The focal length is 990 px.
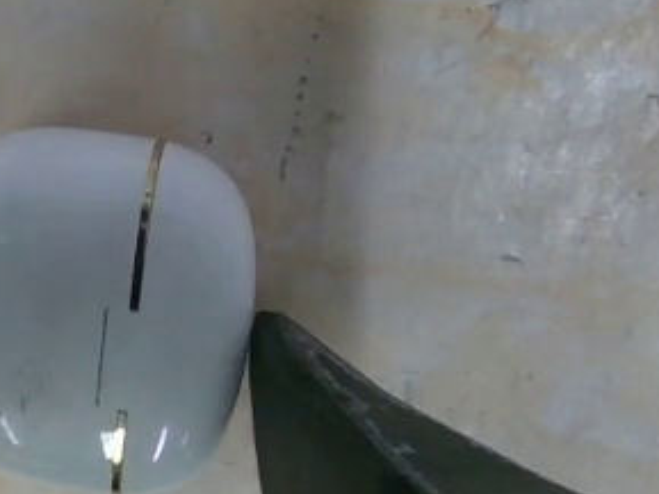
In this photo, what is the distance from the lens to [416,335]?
0.157 meters

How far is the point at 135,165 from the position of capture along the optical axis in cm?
12.7

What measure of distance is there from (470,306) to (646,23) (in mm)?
46

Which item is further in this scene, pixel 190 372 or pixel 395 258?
pixel 395 258

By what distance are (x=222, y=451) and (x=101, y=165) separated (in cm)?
5.9

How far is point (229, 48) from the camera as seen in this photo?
139 mm

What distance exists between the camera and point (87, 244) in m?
0.124

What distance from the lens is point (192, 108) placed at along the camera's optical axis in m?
0.142

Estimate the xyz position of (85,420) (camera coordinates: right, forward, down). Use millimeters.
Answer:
(-33, 130, 23)

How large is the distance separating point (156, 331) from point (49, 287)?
15 millimetres

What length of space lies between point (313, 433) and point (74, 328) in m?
0.036

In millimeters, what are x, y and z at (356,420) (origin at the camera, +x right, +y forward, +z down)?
(2, 104, 17)

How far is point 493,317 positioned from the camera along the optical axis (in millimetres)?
156

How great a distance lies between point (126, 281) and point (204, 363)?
1.6 centimetres

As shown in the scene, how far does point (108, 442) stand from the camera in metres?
0.132

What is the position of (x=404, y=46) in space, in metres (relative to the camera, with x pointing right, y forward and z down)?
(0.010, 0.141, -0.028)

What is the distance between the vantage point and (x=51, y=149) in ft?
0.414

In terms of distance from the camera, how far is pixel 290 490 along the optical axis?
123 millimetres

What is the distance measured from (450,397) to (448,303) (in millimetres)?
16

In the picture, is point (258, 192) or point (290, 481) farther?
point (258, 192)
